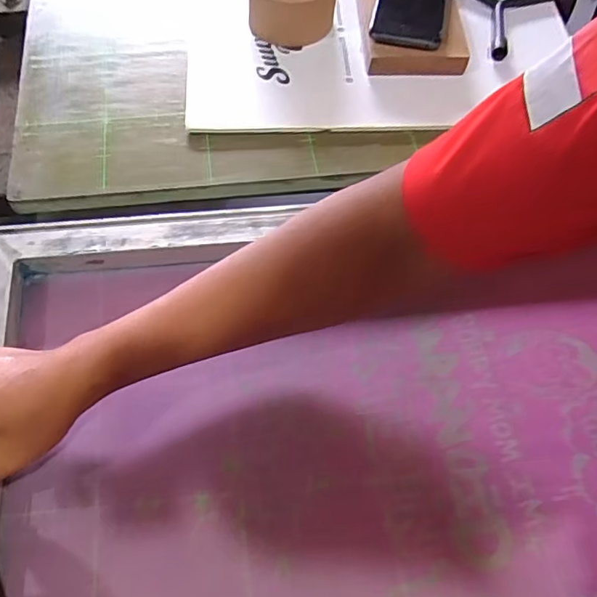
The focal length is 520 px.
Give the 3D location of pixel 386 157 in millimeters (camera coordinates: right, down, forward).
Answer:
(82, -134, 533)

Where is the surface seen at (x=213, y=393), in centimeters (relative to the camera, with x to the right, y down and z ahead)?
(-6.6, 7.3, 39.4)

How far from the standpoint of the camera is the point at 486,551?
0.35m

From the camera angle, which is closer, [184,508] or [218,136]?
[184,508]

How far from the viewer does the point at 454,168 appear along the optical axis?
308 millimetres

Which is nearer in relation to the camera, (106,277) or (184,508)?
(184,508)

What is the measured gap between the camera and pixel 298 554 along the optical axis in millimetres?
341

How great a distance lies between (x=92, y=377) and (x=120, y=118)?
1.058 ft

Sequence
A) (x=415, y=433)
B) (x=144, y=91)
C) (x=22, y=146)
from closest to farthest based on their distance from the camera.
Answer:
(x=415, y=433) → (x=22, y=146) → (x=144, y=91)

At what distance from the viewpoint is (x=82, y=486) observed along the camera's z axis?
34.7cm

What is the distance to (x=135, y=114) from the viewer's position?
54.2 cm

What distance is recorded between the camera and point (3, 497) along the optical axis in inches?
13.30

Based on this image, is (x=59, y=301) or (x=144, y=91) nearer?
(x=59, y=301)

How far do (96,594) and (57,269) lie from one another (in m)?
0.26

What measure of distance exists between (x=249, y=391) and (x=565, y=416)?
239mm

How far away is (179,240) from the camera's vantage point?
17.13 inches

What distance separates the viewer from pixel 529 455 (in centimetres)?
39.2

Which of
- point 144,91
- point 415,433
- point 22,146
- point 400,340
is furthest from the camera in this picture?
point 144,91

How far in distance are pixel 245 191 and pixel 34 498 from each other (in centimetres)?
32.5

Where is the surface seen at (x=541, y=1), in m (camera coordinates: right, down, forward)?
(0.267, -0.328, 0.653)

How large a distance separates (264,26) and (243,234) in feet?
0.88

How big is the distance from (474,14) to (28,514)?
26.53 inches

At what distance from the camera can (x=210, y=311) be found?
33.9cm
